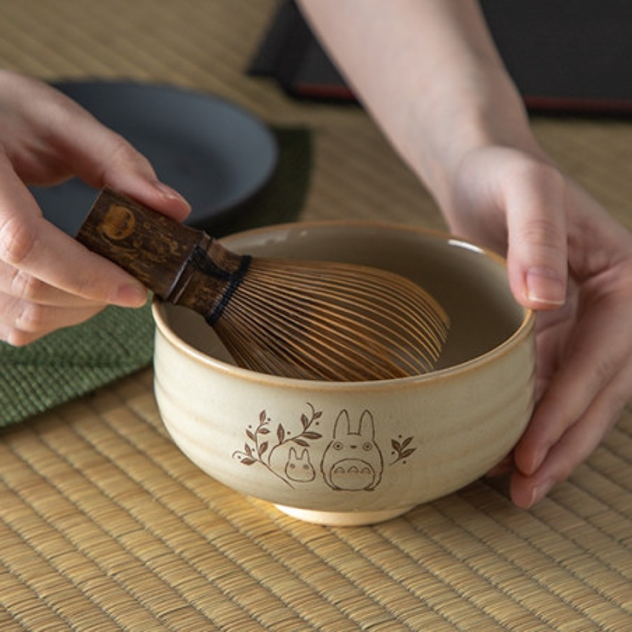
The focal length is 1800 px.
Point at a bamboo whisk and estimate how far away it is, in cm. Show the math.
Location: (276, 298)
Endpoints: (80, 231), (438, 357)
Size in the image = √((438 - 80)² + (357 - 231)²) = 380 px
Real size ≈ 12.4 cm
Distance from the camera = focal length × real size / size in the image = 1800 × 12.4 / 380 = 58.7 cm
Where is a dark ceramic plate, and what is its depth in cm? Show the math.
Location: (174, 148)
Endpoints: (34, 188), (277, 151)
Size in the image = √((277 - 34)² + (188 - 151)²) = 246 px
Real size ≈ 11.3 cm
Distance from the camera = focal length × real size / size in the image = 1800 × 11.3 / 246 = 82.7 cm
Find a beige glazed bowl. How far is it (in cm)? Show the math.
Location: (355, 418)
Endpoints: (168, 429), (532, 348)
Size in the image = √((532 - 168)² + (429 - 348)²) = 373 px
Real size ≈ 11.6 cm
Distance from the camera = focal length × real size / size in the image = 1800 × 11.6 / 373 = 56.0 cm
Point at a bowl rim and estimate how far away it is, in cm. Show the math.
Location: (353, 385)
Endpoints: (157, 329), (534, 312)
Size in the image = √((534 - 157)² + (329 - 312)²) = 377 px
Real size ≈ 11.8 cm
Distance from the camera = focal length × real size / size in the image = 1800 × 11.8 / 377 = 56.3 cm
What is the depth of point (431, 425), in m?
0.549
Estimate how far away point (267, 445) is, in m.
0.553
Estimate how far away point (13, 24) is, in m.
1.006
